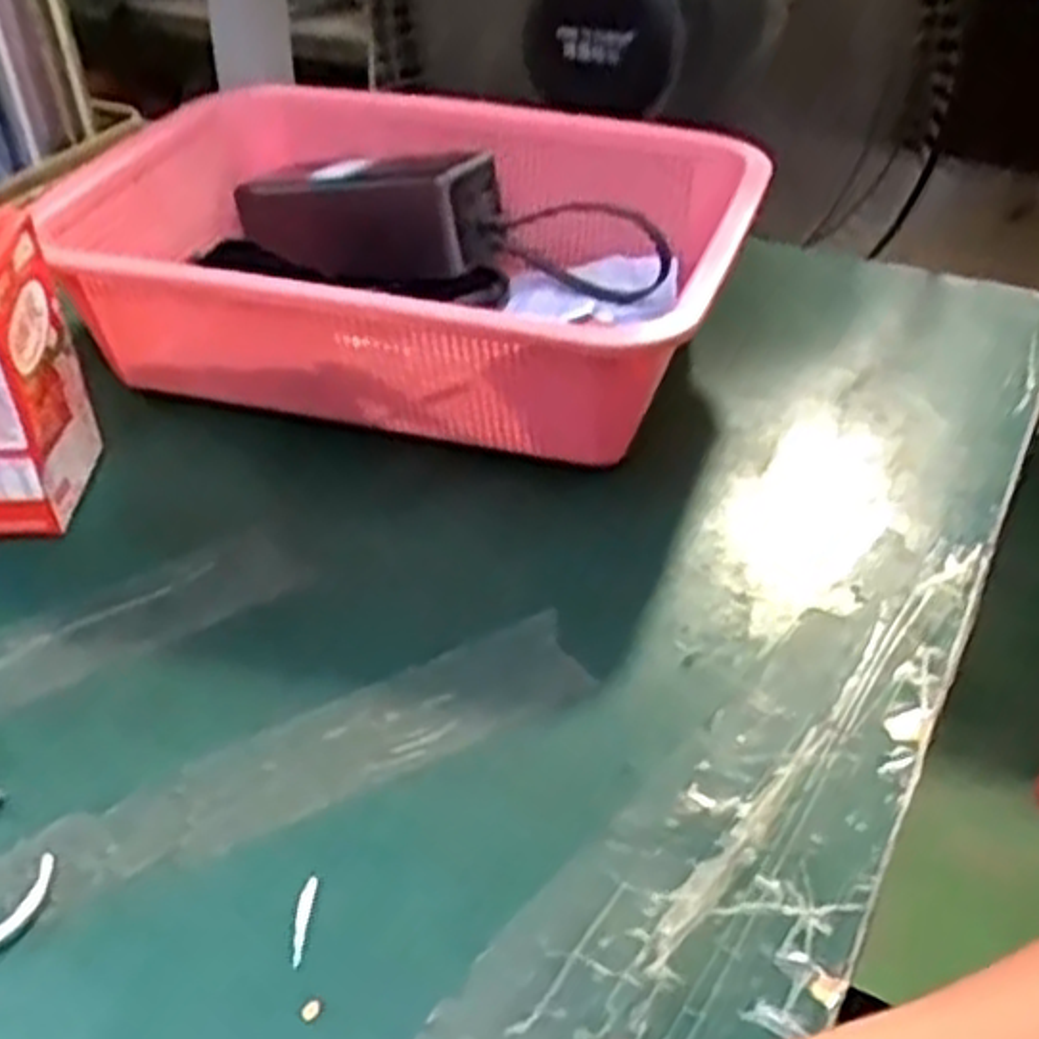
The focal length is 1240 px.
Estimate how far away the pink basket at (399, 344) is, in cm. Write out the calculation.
Endpoints: (29, 210), (710, 308)
True span ≈ 32.5 cm
Span in the image = sqrt((710 - 29)^2 + (308 - 210)^2) = 688 px
Depth = focal length * true span / span in the image = 1240 * 32.5 / 688 = 58.6 cm
